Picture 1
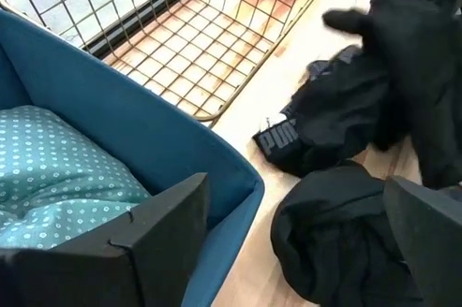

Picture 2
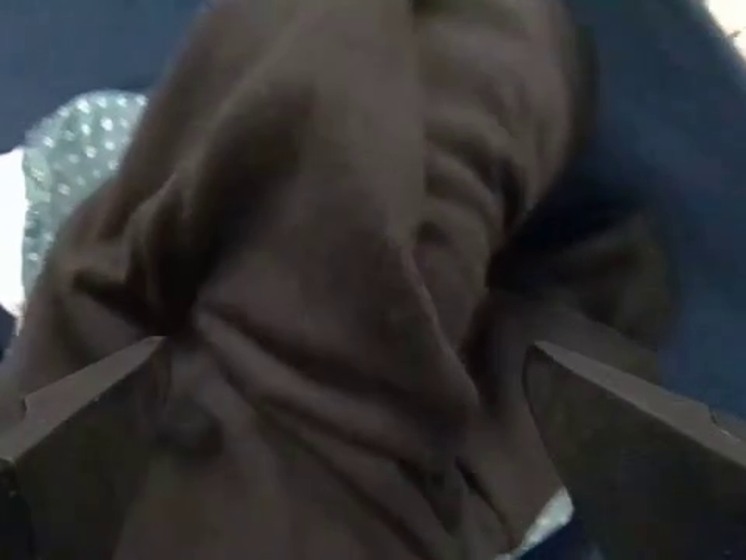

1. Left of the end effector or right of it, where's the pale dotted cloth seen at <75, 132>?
left
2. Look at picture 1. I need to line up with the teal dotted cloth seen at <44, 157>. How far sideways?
7.6 inches to the left
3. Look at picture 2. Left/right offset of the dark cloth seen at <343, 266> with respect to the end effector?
0.1 inches to the left
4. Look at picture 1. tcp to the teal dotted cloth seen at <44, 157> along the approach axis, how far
5.0 inches
